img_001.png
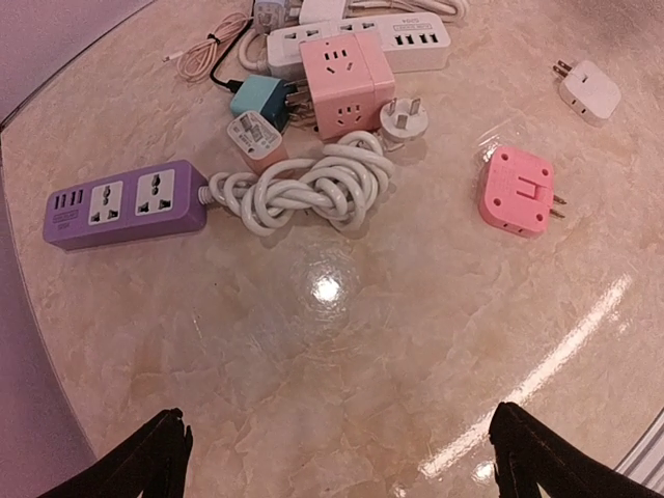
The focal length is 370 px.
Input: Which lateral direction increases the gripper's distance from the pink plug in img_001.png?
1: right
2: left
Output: 2: left
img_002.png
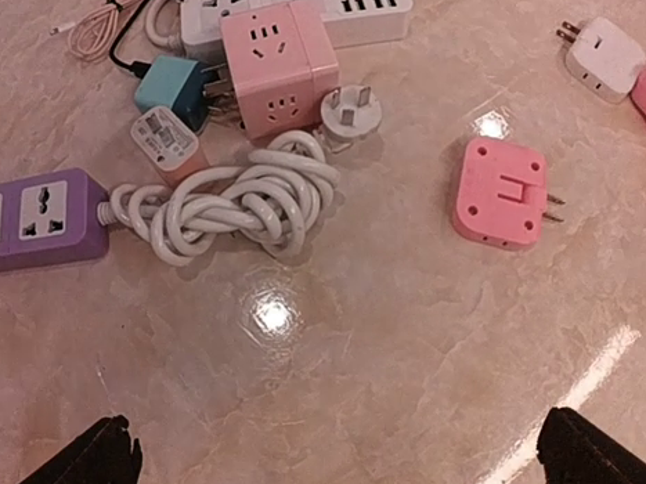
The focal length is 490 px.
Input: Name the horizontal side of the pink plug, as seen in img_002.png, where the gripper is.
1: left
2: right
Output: 1: left
